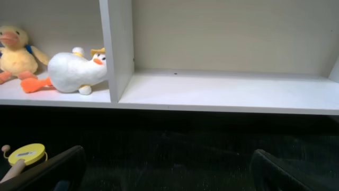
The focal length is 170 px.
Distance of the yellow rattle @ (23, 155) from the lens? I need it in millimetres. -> 297 mm.
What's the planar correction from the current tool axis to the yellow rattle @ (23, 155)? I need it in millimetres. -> Left: 253 mm; down: 156 mm.
